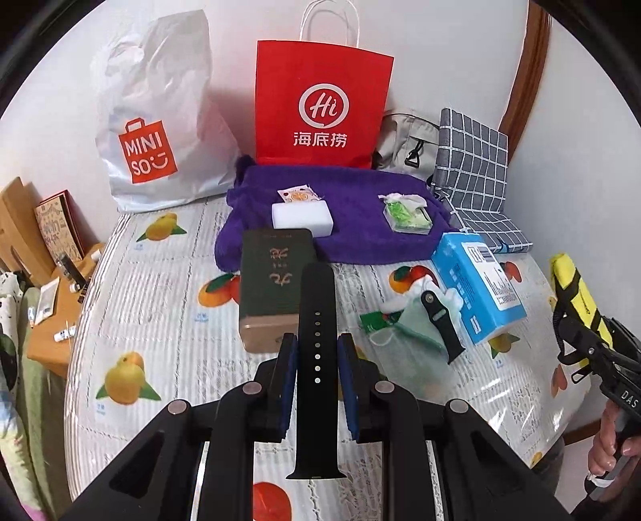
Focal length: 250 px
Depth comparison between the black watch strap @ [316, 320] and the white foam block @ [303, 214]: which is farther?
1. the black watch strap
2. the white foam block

2. the white foam block

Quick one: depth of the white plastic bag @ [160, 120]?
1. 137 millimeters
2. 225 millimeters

2. 225 millimeters

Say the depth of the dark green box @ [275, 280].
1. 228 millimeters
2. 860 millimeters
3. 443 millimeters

1. 228 millimeters

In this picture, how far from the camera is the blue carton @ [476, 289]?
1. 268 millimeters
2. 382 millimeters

1. 268 millimeters

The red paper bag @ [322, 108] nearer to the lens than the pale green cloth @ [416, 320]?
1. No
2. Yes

1. No

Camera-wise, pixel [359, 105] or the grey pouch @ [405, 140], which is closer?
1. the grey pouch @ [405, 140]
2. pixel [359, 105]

2. pixel [359, 105]

